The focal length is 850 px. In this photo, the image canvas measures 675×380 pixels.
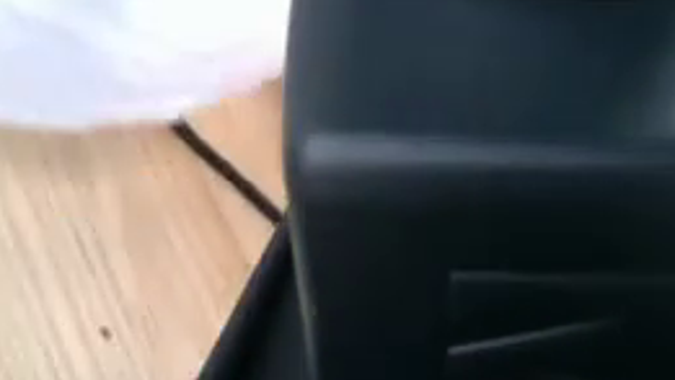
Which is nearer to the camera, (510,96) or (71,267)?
(510,96)

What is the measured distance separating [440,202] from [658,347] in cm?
2.1

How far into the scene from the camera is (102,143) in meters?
0.284

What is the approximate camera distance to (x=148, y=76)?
26.0cm

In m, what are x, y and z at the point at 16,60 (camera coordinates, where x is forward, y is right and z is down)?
(0.233, -0.083, -0.034)

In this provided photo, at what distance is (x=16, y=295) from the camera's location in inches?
8.34

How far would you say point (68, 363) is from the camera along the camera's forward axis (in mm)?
210

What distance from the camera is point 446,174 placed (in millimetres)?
51

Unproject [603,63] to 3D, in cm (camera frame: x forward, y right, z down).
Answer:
(5.4, 1.8, -0.8)

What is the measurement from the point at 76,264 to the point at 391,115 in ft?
0.650

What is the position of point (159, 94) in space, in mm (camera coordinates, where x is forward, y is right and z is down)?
(268, -53, -29)

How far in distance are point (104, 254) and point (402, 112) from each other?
0.208 metres

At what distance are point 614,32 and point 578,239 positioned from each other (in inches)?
0.57

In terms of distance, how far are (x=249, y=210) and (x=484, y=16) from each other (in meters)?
0.274

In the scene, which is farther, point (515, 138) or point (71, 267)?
point (71, 267)

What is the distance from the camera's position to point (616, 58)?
2.15 inches

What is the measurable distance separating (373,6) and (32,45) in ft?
0.624

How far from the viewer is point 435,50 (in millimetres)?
56

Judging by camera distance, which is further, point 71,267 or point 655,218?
point 71,267

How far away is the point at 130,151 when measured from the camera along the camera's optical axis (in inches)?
11.57

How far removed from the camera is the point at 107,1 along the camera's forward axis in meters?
0.227
